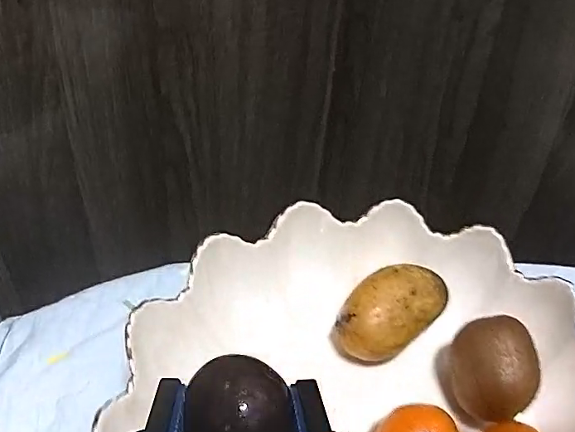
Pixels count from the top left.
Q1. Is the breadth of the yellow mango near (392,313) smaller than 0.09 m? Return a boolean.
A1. True

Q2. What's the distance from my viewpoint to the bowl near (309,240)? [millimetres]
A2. 308 mm.

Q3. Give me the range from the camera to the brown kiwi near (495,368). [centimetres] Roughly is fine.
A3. 25 cm.

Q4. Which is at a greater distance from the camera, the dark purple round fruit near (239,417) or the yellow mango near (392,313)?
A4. The yellow mango.

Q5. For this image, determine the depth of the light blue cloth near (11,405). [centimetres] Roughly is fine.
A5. 28 cm.

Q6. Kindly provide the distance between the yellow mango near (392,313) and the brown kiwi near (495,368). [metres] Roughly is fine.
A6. 0.07 m.

